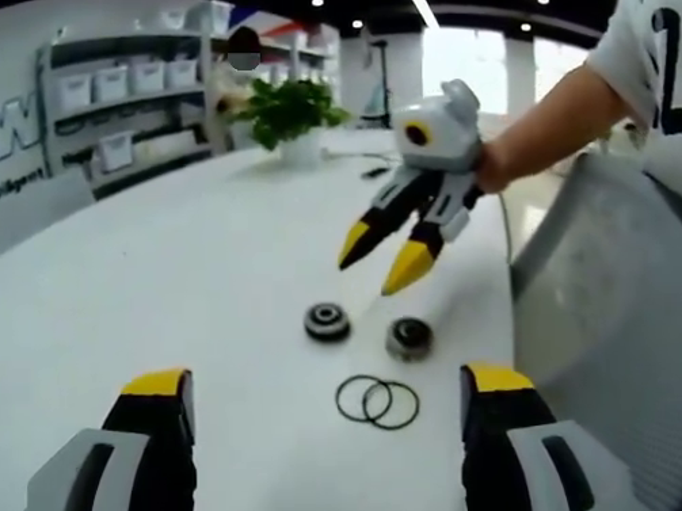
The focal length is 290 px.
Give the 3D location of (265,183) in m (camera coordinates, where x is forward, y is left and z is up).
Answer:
(0.741, 0.204, 0.193)

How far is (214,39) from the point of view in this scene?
1.947 m

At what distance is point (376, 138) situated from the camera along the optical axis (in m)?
1.435

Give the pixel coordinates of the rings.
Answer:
(377,401)

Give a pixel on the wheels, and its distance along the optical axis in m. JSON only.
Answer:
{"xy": [327, 321], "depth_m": 0.258}

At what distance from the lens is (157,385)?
3.08 inches

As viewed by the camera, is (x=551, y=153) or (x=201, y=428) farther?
(x=551, y=153)

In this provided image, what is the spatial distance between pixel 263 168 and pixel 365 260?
66.8 cm

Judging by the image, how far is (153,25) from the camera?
4.500ft

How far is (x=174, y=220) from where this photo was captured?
54.0 centimetres

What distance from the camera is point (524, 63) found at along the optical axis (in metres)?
3.388

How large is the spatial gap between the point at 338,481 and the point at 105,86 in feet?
7.858

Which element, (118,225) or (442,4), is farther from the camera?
(442,4)

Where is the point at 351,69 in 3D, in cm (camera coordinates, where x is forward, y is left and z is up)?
(426.8, -23.5, 321.6)

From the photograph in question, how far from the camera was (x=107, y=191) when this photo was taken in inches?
71.80

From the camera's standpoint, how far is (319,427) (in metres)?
0.184

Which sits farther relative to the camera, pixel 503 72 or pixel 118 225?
pixel 503 72

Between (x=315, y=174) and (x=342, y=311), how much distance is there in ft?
1.962

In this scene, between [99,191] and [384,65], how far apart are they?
2.597 metres
